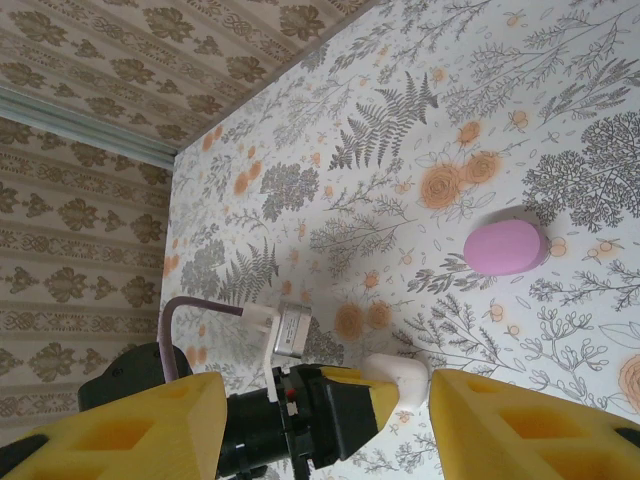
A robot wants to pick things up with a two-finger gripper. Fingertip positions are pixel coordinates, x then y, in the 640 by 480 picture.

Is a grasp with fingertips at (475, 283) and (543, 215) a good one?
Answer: Yes

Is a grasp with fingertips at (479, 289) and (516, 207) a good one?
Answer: Yes

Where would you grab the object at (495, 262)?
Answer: [[503, 215], [514, 289]]

